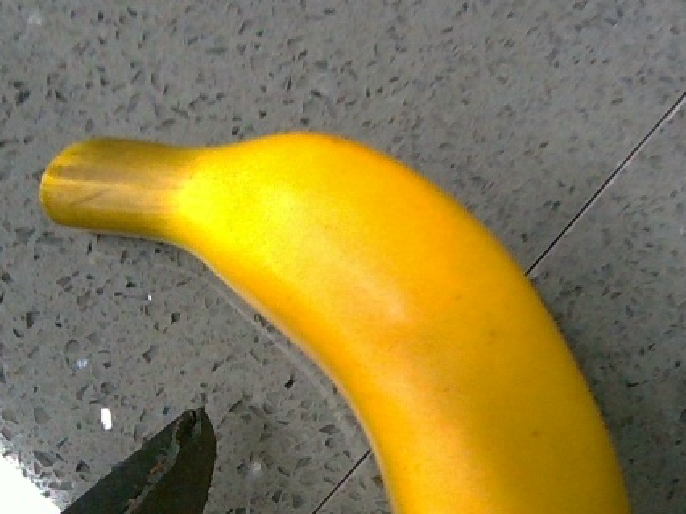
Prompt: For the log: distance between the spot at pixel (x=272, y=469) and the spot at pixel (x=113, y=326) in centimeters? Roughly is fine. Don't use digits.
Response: four centimetres

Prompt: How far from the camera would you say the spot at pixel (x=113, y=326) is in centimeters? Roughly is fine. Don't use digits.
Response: thirteen centimetres

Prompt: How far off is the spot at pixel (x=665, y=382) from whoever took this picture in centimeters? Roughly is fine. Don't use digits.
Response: thirteen centimetres

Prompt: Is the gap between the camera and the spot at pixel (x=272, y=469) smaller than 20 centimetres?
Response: yes

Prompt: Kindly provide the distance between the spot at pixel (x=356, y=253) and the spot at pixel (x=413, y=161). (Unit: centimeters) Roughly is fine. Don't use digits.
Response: five centimetres

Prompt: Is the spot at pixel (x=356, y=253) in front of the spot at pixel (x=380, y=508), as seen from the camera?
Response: yes

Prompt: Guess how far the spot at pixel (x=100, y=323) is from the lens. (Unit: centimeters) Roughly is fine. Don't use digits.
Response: thirteen centimetres

